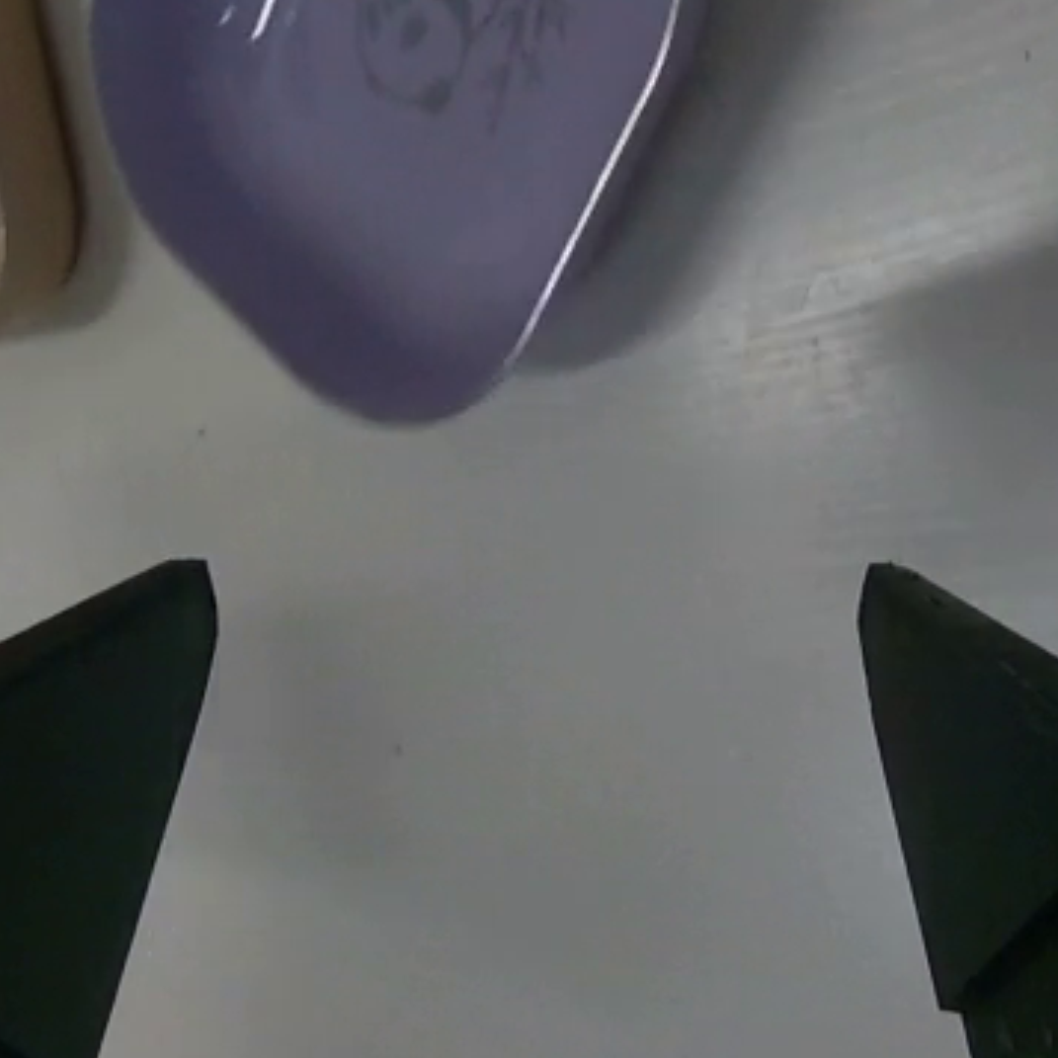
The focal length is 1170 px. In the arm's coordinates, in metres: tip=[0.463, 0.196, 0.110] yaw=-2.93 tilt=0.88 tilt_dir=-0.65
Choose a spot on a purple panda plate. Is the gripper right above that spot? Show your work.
Purple panda plate: at (395, 16)
Going straight down, the gripper lands at: (848, 456)
Gap right in the picture ≈ -0.110 m
Gap up in the picture ≈ 0.084 m
Picture right, in the arm's axes = (cos(yaw), sin(yaw)) = (cos(-2.93), sin(-2.93)) = (-0.978, -0.210)
Picture up, in the arm's axes = (-sin(yaw), cos(yaw)) = (0.210, -0.978)
Move = gap right × picture right + gap up × picture up = -0.110 × (-0.978, -0.210) + 0.084 × (0.210, -0.978) = (0.125, -0.059) m
New position = tip + move = (0.463, 0.196) + (0.125, -0.059) = (0.588, 0.137) m
Length of the move = √(0.125² + (-0.059)²) = 0.138 m
Lined up (within 0.02 m)? 0.138 ≥ 0.02, so no
